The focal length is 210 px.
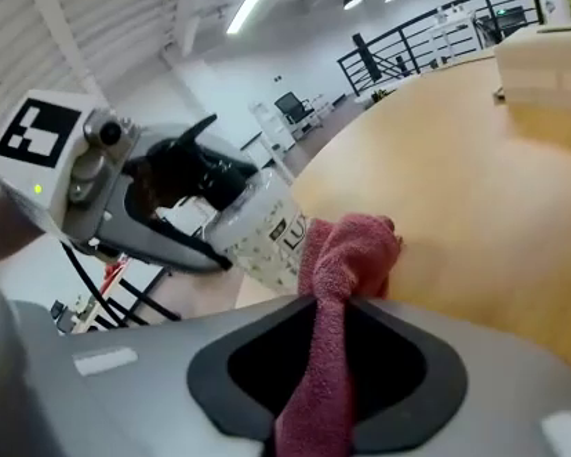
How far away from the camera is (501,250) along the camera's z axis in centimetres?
10.1

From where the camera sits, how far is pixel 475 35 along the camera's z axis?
951mm

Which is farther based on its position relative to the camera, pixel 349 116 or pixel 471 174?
pixel 349 116

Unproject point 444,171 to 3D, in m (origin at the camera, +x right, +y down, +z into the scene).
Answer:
(0.178, -0.060, 0.183)

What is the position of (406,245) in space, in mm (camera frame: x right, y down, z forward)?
(108, 18, 169)

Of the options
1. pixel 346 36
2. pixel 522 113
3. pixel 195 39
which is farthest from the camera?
pixel 346 36

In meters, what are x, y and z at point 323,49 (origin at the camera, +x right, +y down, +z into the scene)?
(0.671, -4.067, 3.629)

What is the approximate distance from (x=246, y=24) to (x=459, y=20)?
384.8 cm

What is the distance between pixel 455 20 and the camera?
96.5cm

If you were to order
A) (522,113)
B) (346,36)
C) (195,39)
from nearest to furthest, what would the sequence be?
(522,113)
(195,39)
(346,36)

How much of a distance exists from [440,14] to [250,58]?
3353 millimetres

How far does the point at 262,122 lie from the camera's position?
3.586 m

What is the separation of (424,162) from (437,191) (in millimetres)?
64

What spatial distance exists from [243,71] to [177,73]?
1.202 m

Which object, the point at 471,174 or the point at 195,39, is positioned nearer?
the point at 471,174

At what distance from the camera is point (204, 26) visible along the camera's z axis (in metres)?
2.669

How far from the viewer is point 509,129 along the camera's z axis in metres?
0.136

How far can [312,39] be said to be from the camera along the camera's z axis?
137.82 inches

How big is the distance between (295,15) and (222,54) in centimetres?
201.8

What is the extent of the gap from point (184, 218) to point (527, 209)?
12.376 ft

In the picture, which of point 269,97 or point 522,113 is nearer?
point 522,113

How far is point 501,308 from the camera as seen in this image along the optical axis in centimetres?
8.5

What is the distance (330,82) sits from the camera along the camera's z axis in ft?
12.790
